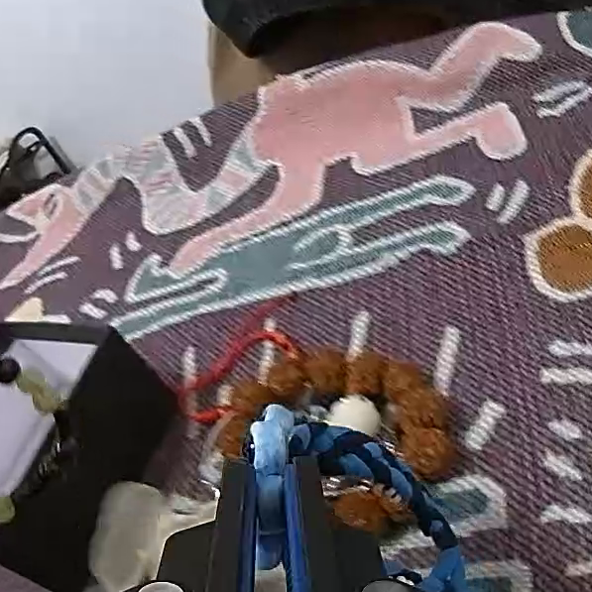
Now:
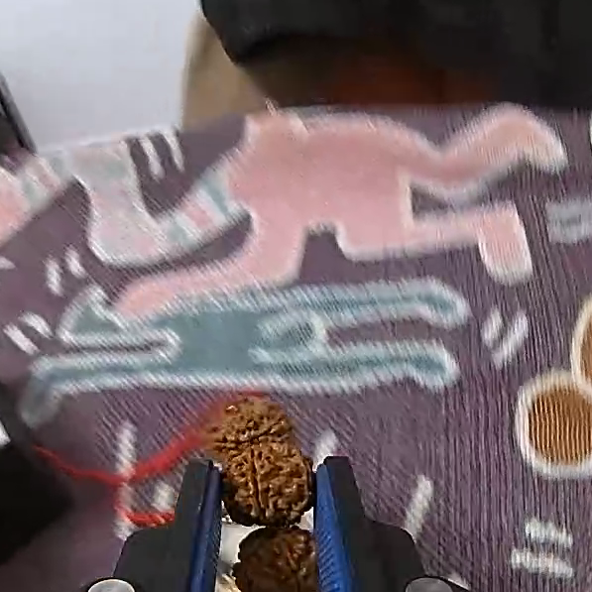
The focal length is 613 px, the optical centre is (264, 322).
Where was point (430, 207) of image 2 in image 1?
[429, 120]
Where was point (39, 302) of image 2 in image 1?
[105, 279]
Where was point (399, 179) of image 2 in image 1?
[398, 105]
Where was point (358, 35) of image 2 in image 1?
[349, 4]
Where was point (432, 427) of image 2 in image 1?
[452, 285]
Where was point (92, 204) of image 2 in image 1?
[141, 193]
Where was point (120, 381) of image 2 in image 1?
[179, 317]
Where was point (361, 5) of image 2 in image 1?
out of view
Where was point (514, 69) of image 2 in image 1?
out of view
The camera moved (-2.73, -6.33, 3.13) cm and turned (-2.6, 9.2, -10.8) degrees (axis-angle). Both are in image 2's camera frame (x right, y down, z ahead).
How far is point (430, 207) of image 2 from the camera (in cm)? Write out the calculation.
Match in image 1: (429, 120)
Lens distortion: too large to triangulate
Depth ≈ 34.9 cm
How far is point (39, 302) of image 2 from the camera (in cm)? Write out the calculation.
Match in image 1: (105, 279)
Lens distortion: too large to triangulate
Depth ≈ 36.4 cm
